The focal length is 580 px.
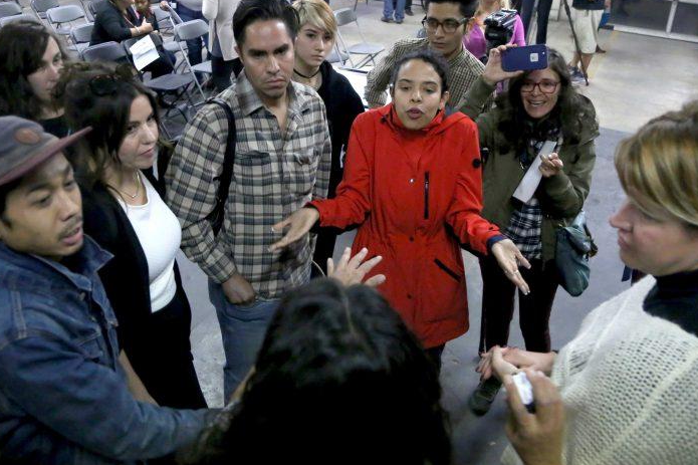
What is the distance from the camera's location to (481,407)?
2752mm

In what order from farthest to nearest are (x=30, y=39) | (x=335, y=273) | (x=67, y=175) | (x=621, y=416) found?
1. (x=30, y=39)
2. (x=335, y=273)
3. (x=67, y=175)
4. (x=621, y=416)

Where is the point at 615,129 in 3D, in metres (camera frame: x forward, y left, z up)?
(5.98, -2.77, 1.08)

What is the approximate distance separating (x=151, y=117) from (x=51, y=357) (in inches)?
40.0

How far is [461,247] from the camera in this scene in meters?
2.31

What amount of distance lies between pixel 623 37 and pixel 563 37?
3.65 feet

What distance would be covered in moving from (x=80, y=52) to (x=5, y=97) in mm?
3363

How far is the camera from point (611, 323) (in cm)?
120

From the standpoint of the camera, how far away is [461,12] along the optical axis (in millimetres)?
2895

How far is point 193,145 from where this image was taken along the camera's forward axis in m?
1.96

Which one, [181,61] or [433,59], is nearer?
[433,59]

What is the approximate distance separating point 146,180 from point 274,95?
531 mm

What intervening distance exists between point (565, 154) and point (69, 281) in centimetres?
192

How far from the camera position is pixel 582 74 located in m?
7.43

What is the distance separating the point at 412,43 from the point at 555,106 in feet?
3.40

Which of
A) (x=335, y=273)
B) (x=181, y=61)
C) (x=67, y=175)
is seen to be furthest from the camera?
(x=181, y=61)

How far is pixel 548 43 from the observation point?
883cm

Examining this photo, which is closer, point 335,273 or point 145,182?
point 335,273

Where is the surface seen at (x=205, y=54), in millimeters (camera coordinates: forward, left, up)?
(7309, 1809, 2242)

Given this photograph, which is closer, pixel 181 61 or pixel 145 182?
pixel 145 182

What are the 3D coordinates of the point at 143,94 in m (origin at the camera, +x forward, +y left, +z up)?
(1.97, 0.70, 0.47)

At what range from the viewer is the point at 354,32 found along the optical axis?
30.4 ft

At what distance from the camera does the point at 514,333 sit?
3236mm
